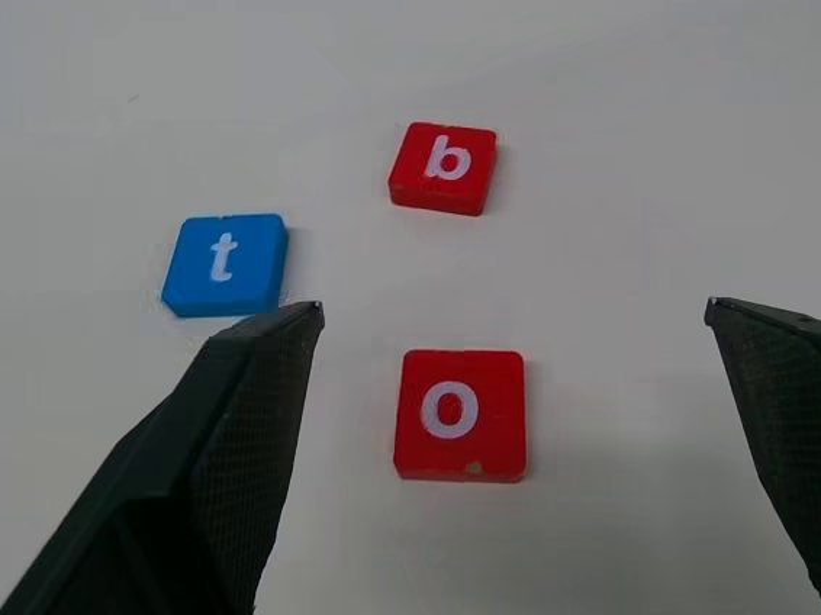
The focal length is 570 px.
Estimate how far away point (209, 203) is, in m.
0.208
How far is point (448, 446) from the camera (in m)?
0.147
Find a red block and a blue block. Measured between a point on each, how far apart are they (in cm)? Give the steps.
Red block: at (461, 398), depth ≈ 15.4 cm
Blue block: at (227, 263), depth ≈ 18.0 cm
Difference in the image plane ≈ 8.2 cm
Depth difference = 18.0 − 15.4 = 2.6 cm
Distance = √(difference in the image plane² + depth difference²) = √(8.2² + 2.6²) = 8.6 cm
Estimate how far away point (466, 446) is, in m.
0.147
